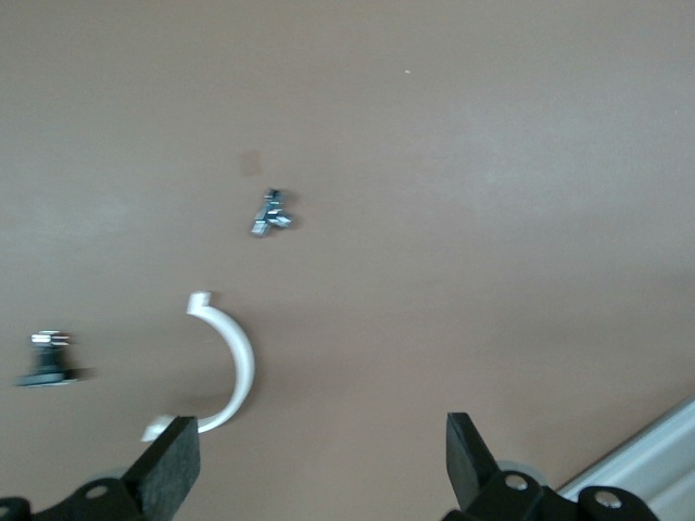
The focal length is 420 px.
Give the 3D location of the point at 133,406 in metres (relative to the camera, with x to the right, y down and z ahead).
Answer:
(-0.278, 0.180, 0.532)

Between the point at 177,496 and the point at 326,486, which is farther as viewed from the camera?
the point at 326,486

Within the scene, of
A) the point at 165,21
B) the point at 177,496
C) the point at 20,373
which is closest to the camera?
the point at 177,496

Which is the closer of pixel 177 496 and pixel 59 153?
pixel 177 496

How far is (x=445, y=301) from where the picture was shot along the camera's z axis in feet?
1.71

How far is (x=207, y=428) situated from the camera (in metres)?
0.52

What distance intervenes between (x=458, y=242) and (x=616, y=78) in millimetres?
269

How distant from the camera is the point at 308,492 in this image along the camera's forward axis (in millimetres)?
540

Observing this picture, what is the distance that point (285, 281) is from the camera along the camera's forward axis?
0.52 metres

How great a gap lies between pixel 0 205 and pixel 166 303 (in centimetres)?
23.5

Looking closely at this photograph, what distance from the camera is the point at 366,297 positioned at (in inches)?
20.47

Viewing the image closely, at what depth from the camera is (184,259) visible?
0.52m

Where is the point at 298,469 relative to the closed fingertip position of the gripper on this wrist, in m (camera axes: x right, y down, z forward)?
(-0.057, 0.200, 0.374)

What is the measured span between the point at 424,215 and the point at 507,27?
0.24 metres

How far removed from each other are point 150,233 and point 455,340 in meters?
0.40

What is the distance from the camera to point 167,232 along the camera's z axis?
515 mm

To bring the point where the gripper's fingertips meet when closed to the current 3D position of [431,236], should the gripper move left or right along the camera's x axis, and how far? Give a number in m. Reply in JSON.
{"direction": "right", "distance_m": 0.109}

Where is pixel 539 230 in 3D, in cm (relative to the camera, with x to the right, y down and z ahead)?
(23.0, -4.2, 51.2)

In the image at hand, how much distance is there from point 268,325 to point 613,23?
547mm

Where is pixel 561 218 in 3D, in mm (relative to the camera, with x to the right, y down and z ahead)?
(257, -57, 511)

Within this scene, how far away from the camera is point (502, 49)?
19.50 inches

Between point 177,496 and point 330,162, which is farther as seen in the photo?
point 330,162

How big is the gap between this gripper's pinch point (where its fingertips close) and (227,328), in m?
0.38

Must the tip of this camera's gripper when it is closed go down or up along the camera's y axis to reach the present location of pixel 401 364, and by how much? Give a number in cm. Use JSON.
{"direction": "down", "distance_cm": 6.2}

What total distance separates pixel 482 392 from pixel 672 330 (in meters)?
0.25

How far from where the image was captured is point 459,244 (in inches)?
20.24

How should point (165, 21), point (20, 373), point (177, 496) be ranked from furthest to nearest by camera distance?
point (20, 373) > point (165, 21) > point (177, 496)
